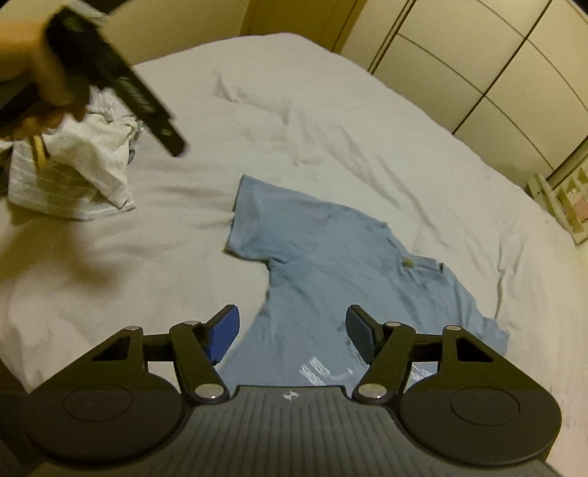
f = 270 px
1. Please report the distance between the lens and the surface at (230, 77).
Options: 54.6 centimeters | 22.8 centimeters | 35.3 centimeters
54.6 centimeters
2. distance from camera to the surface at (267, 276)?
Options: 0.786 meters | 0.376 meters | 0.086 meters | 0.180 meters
0.376 meters
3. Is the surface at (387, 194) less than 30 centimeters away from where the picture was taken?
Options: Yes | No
No
